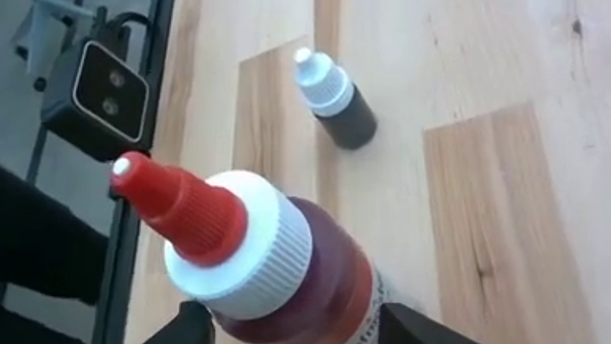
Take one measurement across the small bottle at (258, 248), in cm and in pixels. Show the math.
True span ≈ 2.9 cm
Endpoints: (220, 326), (285, 195)
Apparent span = √((285 - 220)² + (326 - 195)²) = 146 px
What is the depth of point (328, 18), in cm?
24.6
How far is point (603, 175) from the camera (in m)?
0.15
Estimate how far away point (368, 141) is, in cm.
20.6
